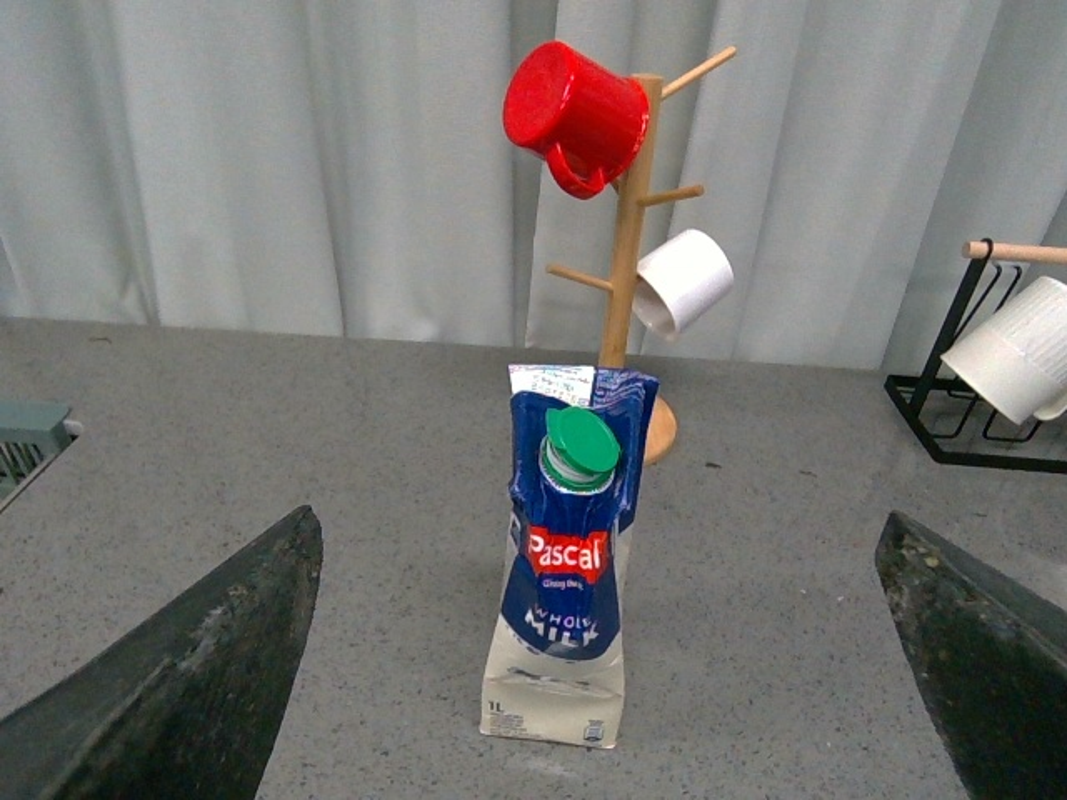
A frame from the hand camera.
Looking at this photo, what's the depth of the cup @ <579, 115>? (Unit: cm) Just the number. 40
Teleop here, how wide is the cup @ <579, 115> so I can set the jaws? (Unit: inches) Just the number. 4
